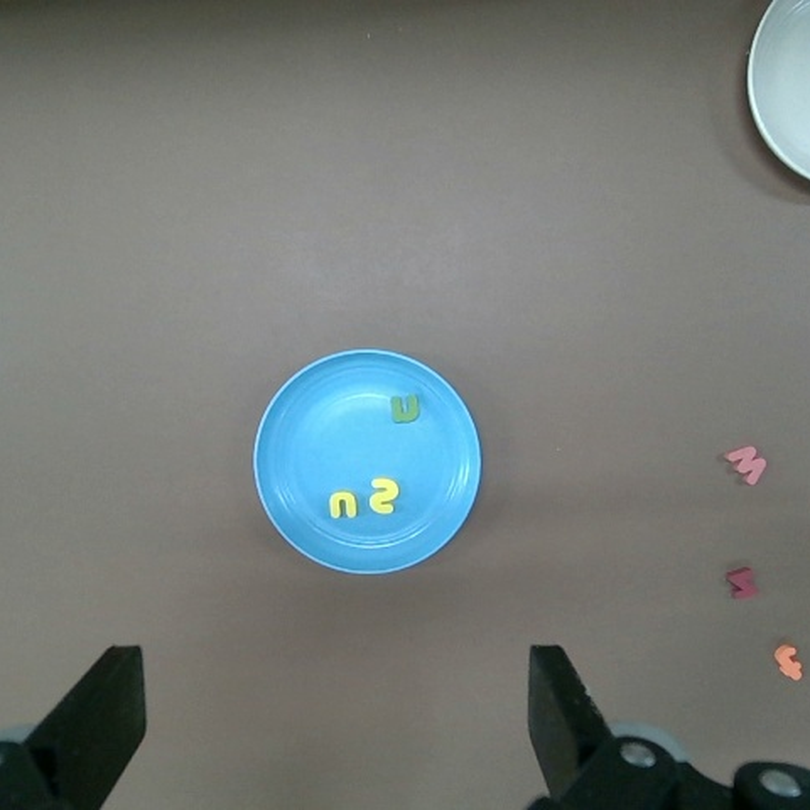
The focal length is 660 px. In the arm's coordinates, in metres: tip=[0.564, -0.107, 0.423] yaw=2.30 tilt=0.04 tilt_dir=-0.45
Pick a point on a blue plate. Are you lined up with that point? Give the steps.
Blue plate: pixel (365, 442)
Spot straight below the gripper: (386, 433)
Offset right in the image ≈ -0.019 m
Offset up in the image ≈ -0.008 m
Image right, in the arm's axes = (cos(yaw), sin(yaw)) = (cos(2.30), sin(2.30)) = (-0.666, 0.746)
Image up, in the arm's axes = (-sin(yaw), cos(yaw)) = (-0.746, -0.666)
Move = offset right × image right + offset up × image up = -0.019 × (-0.666, 0.746) + (-0.008) × (-0.746, -0.666) = (0.019, -0.009) m
Goal = tip + move = (0.564, -0.107) + (0.019, -0.009) = (0.583, -0.116) m
Length of the move = √(0.019² + (-0.009)²) = 0.021 m
Lined up (within 0.02 m)? 0.021 ≥ 0.02, so no
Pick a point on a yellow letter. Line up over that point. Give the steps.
Yellow letter: pixel (383, 498)
Spot straight below the gripper: (386, 433)
Offset right in the image ≈ -0.003 m
Offset up in the image ≈ -0.058 m
Image right, in the arm's axes = (cos(yaw), sin(yaw)) = (cos(2.30), sin(2.30)) = (-0.666, 0.746)
Image up, in the arm's axes = (-sin(yaw), cos(yaw)) = (-0.746, -0.666)
Move = offset right × image right + offset up × image up = -0.003 × (-0.666, 0.746) + (-0.058) × (-0.746, -0.666) = (0.045, 0.036) m
Goal = tip + move = (0.564, -0.107) + (0.045, 0.036) = (0.609, -0.071) m
Length of the move = √(0.045² + 0.036²) = 0.058 m
Lined up before the move (within 0.02 m)? 0.058 ≥ 0.02, so no
